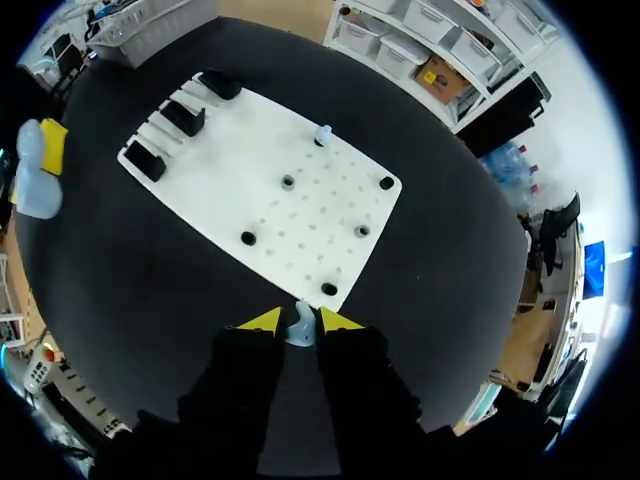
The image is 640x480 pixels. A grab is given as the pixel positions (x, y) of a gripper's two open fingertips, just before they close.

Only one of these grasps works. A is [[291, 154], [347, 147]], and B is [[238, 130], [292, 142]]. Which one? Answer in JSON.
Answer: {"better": "A", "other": "misses"}

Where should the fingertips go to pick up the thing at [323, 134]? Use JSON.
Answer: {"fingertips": [[301, 144], [335, 149]]}

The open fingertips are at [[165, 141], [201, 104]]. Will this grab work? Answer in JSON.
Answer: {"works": true}

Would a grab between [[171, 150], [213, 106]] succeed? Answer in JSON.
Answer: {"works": true}

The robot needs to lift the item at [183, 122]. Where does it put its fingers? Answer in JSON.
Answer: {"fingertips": [[168, 143], [201, 104]]}

